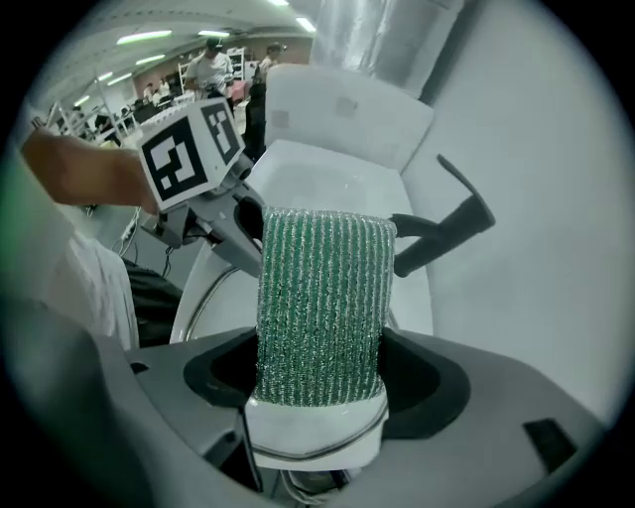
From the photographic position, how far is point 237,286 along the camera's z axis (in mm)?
202

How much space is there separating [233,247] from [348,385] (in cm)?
14.7

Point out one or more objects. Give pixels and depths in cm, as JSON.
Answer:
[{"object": "green scrub sponge", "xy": [323, 299], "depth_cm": 7.4}]

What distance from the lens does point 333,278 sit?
7.6 cm

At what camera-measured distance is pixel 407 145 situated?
0.39 meters

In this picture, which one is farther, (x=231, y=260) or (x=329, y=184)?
(x=329, y=184)

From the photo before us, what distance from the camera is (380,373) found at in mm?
72

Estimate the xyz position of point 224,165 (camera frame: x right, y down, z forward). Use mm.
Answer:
(-76, -71, 98)

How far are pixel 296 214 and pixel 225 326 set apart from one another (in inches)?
7.78

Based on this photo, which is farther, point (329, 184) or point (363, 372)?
point (329, 184)

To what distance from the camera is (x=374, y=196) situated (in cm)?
36.0

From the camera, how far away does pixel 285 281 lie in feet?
0.24

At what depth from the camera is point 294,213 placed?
0.08m

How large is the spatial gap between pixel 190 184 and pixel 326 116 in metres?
0.48

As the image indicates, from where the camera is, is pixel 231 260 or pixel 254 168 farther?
pixel 254 168

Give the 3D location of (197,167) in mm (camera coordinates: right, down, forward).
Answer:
(-83, -59, 77)

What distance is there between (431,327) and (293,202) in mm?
365

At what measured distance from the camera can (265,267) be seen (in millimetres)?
74
